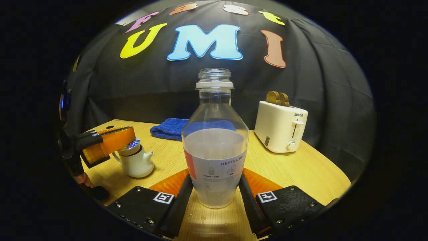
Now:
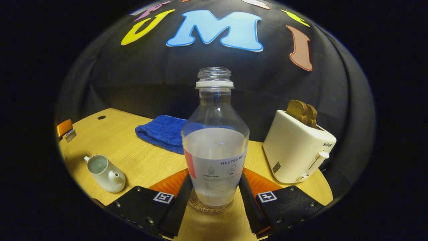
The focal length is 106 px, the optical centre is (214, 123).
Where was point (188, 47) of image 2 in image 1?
[185, 61]
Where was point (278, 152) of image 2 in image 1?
[265, 129]
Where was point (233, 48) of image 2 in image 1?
[221, 59]
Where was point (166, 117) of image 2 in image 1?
[173, 119]
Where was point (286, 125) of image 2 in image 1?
[267, 109]
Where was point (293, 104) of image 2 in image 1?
[269, 94]
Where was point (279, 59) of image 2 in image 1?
[256, 62]
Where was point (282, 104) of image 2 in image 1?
[264, 98]
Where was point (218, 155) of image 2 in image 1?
moved
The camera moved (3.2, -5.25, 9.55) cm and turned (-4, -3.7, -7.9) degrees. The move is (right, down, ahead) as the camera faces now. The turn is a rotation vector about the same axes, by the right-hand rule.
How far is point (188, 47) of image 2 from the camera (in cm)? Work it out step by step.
In image 1: (185, 61)
Lens distortion: too large to triangulate
Depth ≈ 27.3 cm
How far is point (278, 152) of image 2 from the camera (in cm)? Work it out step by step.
In image 1: (265, 129)
Lens distortion: too large to triangulate
Depth ≈ 22.2 cm
